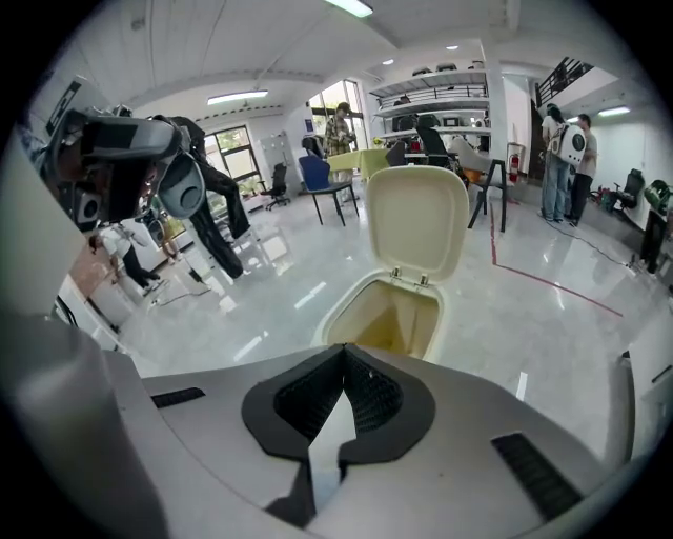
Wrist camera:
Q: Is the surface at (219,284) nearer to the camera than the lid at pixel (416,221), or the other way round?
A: The lid at pixel (416,221).
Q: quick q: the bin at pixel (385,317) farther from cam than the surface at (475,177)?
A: No.
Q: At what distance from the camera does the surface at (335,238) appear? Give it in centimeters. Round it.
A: Approx. 154cm.
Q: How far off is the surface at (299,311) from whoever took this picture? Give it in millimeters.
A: Approx. 903mm.
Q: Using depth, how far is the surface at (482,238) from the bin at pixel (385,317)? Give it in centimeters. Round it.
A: Approx. 124cm.
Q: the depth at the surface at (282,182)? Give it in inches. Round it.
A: Approx. 138in.
